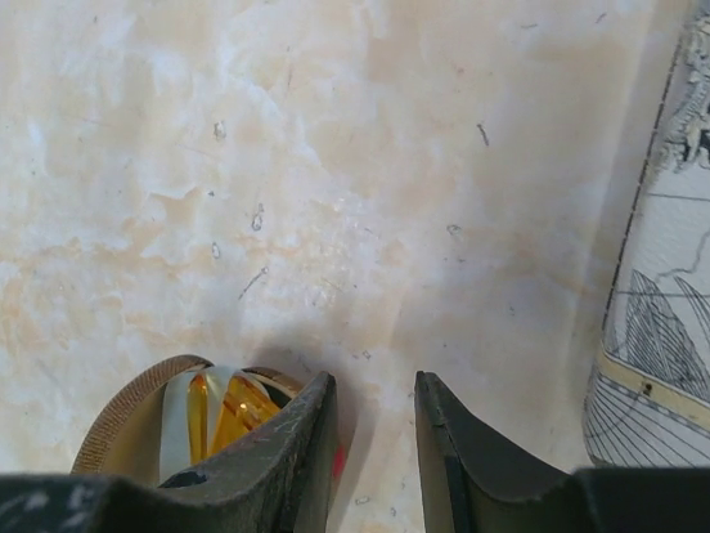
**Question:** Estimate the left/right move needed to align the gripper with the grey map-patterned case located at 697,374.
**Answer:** Looks like 7.1 cm to the right.

